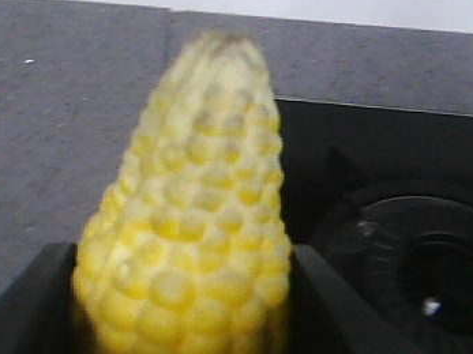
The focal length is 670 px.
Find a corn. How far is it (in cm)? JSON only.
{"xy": [179, 279], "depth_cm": 9.4}
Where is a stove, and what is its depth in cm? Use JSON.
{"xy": [464, 229], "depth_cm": 45.2}
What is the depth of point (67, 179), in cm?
51.9
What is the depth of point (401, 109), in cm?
56.2
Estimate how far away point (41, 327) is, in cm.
9.0
